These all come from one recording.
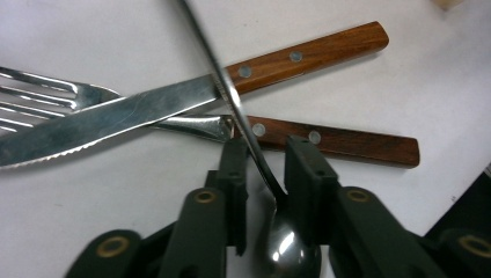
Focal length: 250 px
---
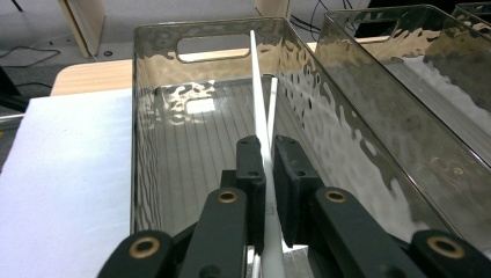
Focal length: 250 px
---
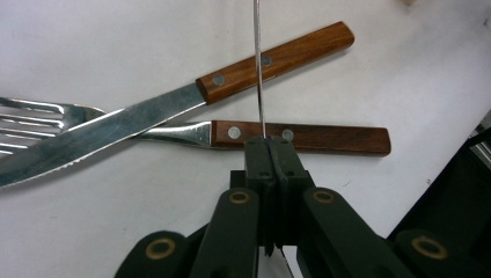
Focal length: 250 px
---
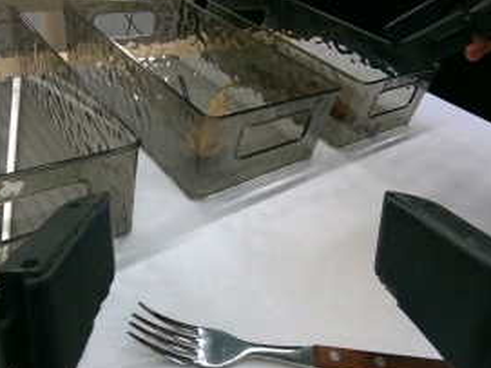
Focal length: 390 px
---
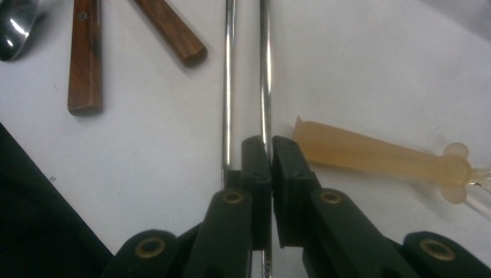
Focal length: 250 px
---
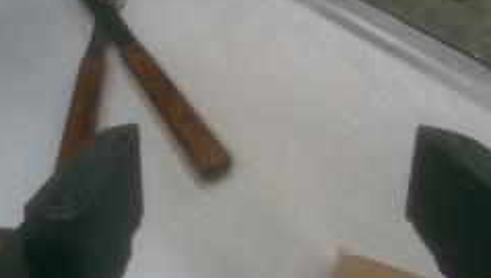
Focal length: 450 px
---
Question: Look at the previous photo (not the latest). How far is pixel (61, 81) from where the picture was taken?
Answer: 6.0 inches

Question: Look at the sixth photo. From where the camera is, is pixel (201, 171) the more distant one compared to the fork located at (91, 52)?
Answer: nope

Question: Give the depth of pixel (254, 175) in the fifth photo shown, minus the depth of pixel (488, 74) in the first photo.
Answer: -3.6 inches

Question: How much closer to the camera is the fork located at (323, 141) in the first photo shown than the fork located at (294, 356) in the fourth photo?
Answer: 4.1 inches

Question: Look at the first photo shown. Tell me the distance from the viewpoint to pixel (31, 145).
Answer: 3.5 inches

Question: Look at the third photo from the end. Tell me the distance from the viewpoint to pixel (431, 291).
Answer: 3.3 inches

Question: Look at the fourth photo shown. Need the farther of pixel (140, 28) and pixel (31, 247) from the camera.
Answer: pixel (140, 28)

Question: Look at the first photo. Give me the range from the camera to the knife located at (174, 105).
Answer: 4.1 inches

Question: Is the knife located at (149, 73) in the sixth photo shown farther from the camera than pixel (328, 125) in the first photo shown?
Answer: yep

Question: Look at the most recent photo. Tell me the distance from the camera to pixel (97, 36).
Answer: 10.2 inches

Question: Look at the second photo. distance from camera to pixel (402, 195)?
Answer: 5.9 inches

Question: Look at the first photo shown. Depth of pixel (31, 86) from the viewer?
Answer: 3.8 inches

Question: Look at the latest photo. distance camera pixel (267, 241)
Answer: 7.4 inches

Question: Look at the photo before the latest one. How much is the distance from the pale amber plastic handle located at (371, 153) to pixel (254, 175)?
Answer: 2.6 inches

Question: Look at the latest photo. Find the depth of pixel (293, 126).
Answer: 8.7 inches

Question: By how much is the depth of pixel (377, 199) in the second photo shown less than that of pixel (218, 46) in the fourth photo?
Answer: 11.6 inches

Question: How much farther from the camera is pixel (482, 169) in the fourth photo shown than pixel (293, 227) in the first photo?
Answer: 14.6 inches

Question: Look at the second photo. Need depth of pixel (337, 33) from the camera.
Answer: 10.5 inches

